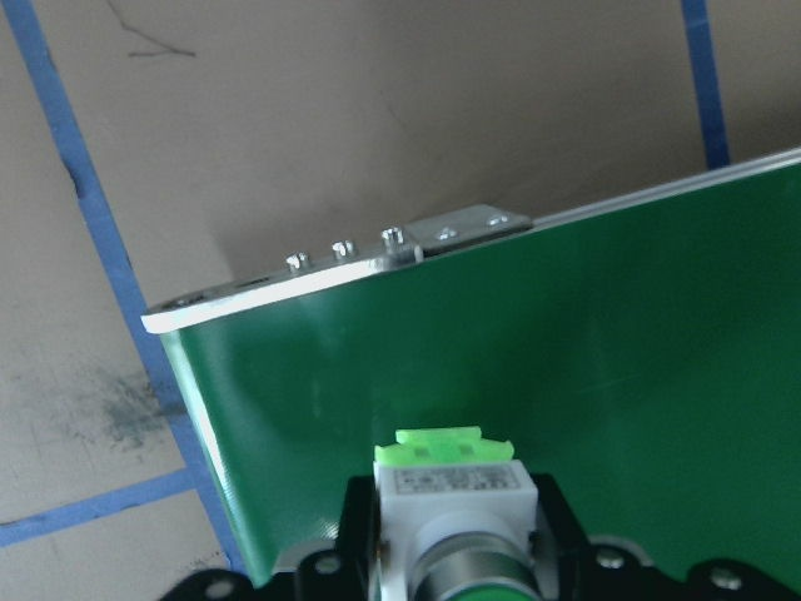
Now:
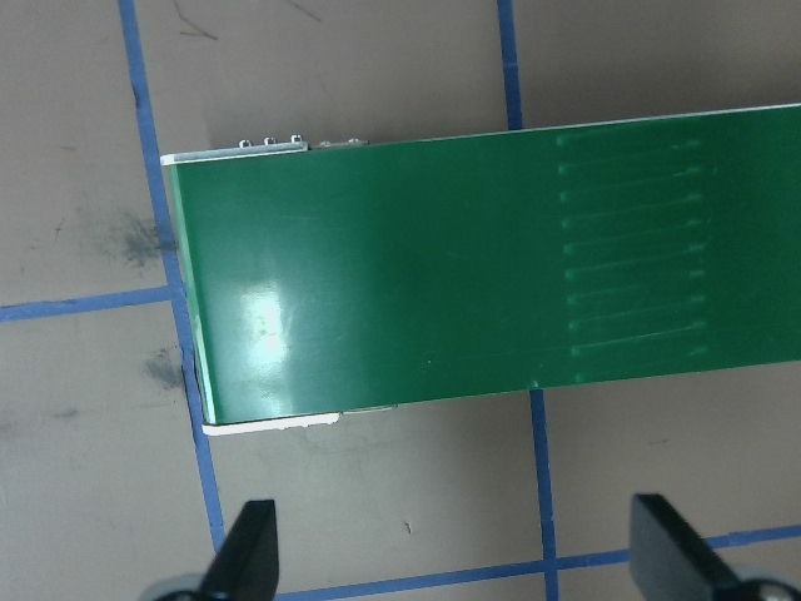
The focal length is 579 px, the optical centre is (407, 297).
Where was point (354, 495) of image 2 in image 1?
out of view
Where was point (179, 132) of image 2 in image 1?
[159, 224]
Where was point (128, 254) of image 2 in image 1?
[113, 432]
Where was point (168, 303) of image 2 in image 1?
[193, 494]
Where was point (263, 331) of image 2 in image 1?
hidden
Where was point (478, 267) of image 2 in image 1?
[742, 406]
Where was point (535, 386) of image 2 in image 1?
out of view
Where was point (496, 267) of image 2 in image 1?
[772, 401]
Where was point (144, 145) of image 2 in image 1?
[105, 257]
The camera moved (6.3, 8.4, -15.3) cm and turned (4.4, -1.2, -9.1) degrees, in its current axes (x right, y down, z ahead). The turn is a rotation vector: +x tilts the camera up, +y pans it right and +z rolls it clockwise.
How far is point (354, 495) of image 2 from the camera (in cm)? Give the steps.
Same point in image 1: out of view, so can't triangulate
Depth by eye ≈ 42.2 cm
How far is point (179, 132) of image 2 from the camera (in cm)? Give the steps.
Same point in image 1: (159, 224)
Lens distortion: small
Without the rotation = (159, 224) rotated by (-4.4, 1.2, 9.1) degrees = (186, 232)
Disparity in y = 232 − 132 = 100 px
Pixels from centre = 232 − 297 = -65 px
Depth = (focal length × move down − pixels from centre × move ahead) ÷ disparity = (579 × 8.4 − (-65) × (-15.3)) ÷ 100 = (4863.6 − 994.5) ÷ 100 = 3869.1 ÷ 100 = 38.7 cm
